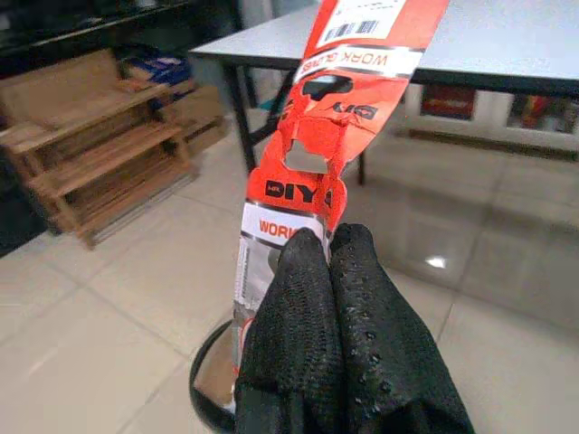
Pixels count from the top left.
- How far into the scene is the red wrapper near (339, 136), counting from the camera? Use mm. Number only.
= 97
- I'm trying to figure out if pixel (116, 231) or pixel (246, 205) is closer to the camera. Which?
= pixel (246, 205)
- What's the length of the vector from pixel (43, 187) to the red wrapper near (339, 136)? Use mm. Number only.
= 1286
- How far is pixel (108, 251) from where the picture was taken? Use mm. Number only.
= 1248
- Camera-to-pixel (258, 174) range? Use mm. Number only.
= 122
